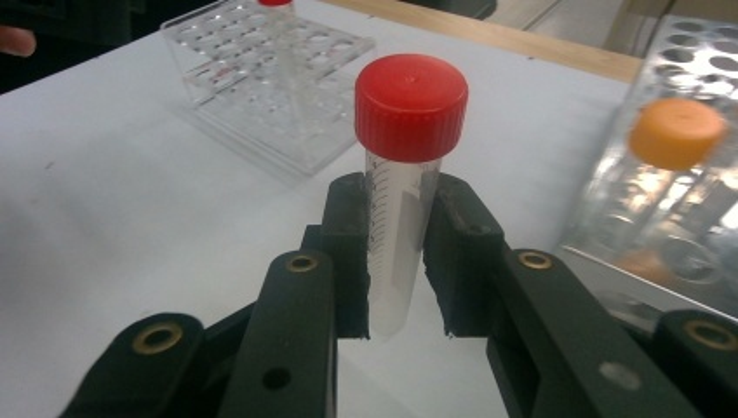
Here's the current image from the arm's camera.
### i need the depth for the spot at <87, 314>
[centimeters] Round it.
Roughly 21 centimeters from the viewpoint.

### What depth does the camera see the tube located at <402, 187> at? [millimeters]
Roughly 75 millimeters.

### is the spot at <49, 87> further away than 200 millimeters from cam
Yep.

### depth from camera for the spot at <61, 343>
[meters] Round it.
The camera is 0.20 meters from the spot at <61, 343>.

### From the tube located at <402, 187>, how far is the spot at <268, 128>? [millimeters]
Somewhere around 232 millimeters.

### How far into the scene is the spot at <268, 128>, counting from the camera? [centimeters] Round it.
The depth is 28 centimeters.

